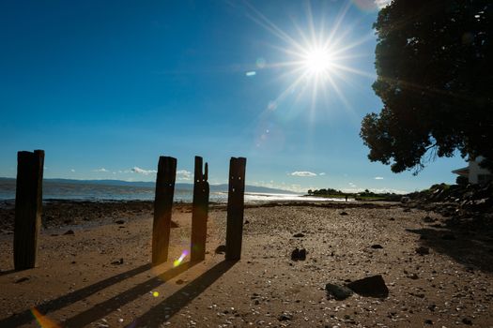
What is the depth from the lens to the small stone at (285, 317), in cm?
451.2
